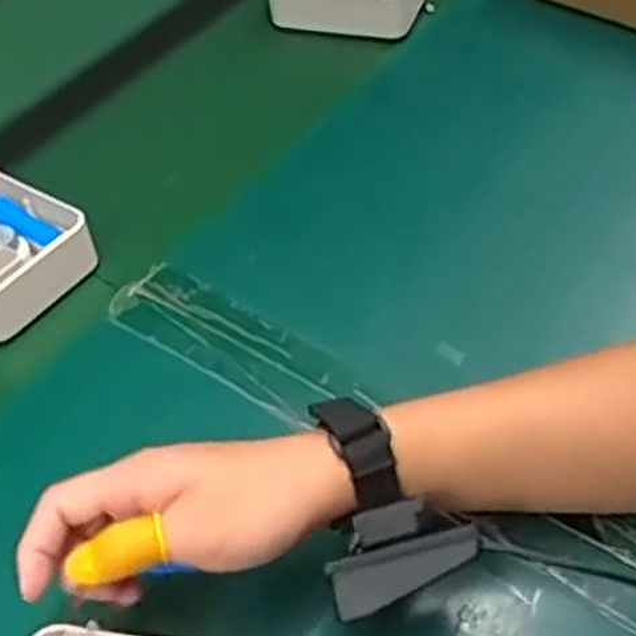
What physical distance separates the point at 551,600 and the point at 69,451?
10.76 inches

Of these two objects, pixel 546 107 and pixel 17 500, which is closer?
pixel 17 500

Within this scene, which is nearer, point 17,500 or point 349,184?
point 17,500

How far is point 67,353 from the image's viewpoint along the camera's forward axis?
1.955 ft

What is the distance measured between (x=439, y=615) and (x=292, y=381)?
164mm

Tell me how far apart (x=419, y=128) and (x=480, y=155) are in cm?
4.9

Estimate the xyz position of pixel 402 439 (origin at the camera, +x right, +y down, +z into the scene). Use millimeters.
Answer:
(40, 58, 446)

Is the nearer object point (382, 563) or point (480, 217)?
point (382, 563)

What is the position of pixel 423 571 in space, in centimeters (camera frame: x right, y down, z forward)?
(4.7, 11.2, 41.4)

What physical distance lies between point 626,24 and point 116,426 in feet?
1.732

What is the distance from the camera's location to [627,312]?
64.0cm

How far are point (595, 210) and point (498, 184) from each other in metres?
0.072

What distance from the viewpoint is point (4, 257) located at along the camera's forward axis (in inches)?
24.23

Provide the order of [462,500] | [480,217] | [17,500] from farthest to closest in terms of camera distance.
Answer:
[480,217] → [17,500] → [462,500]

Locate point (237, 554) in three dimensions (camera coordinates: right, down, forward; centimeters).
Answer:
(-3.4, 9.9, 39.7)

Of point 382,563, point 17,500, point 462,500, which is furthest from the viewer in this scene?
point 17,500

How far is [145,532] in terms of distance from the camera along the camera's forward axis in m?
0.396

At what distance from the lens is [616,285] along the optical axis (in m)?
0.648

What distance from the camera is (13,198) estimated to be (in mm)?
659

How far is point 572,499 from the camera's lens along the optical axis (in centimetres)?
45.9

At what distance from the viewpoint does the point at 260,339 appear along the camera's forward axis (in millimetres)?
588

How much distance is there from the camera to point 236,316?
601 millimetres

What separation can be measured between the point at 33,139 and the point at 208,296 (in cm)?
23.4
